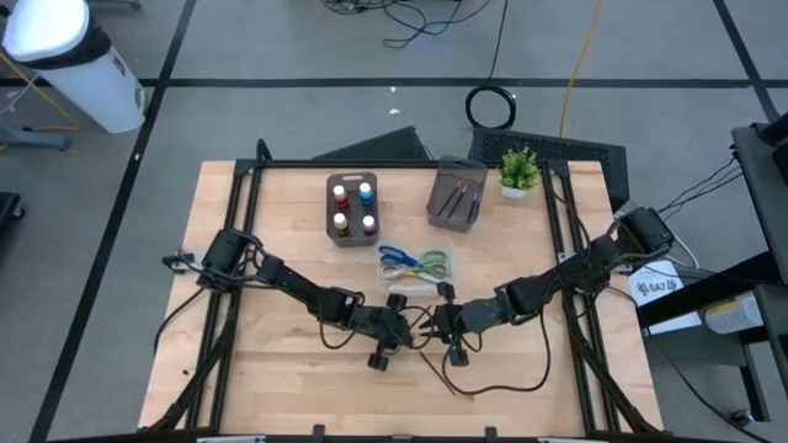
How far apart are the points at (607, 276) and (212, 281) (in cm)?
89.2
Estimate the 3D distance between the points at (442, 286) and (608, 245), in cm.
33.1
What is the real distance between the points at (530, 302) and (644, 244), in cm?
22.0
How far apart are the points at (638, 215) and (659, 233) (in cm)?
4.2
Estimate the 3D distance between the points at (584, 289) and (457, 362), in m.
0.364
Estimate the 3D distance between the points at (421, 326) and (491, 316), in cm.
19.5
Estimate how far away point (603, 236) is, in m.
0.673
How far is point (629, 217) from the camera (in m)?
0.698
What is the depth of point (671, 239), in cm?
65.7
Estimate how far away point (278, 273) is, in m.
0.710
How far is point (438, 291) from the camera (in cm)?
84.1
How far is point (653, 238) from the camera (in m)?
0.662
